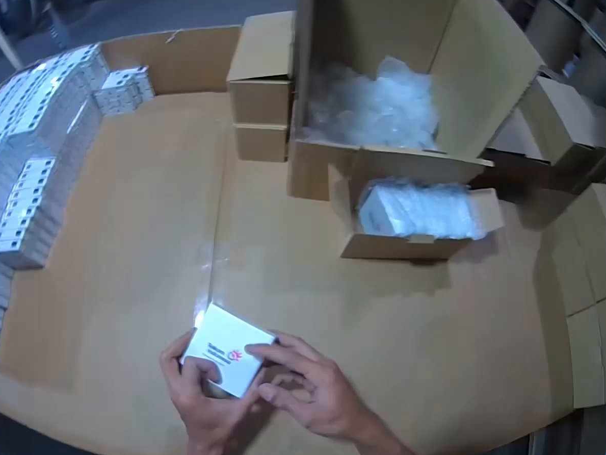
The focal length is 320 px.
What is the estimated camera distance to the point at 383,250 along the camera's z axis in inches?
20.43

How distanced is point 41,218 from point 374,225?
0.595 m

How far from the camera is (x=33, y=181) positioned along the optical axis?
43.3 cm

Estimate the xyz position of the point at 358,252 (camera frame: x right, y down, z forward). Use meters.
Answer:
(0.092, 0.041, 0.513)

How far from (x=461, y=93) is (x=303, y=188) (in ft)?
1.093

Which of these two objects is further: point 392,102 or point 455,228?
point 392,102

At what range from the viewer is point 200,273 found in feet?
1.635

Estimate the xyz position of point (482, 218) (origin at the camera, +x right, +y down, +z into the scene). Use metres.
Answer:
(0.300, -0.015, 0.462)

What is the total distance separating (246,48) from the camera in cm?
44.1

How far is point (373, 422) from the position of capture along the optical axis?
29.4cm

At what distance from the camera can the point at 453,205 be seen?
468mm

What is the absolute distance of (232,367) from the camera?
32.8 centimetres

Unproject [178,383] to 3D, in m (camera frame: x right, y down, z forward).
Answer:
(-0.130, 0.172, 0.294)

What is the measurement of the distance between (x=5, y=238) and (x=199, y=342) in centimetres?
43.0

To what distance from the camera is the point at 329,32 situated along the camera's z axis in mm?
526

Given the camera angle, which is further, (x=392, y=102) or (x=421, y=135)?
(x=392, y=102)

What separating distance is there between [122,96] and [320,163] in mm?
489

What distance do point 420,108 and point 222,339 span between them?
60.8 cm

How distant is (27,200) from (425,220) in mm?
693

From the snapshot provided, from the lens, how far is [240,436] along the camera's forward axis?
38.0cm
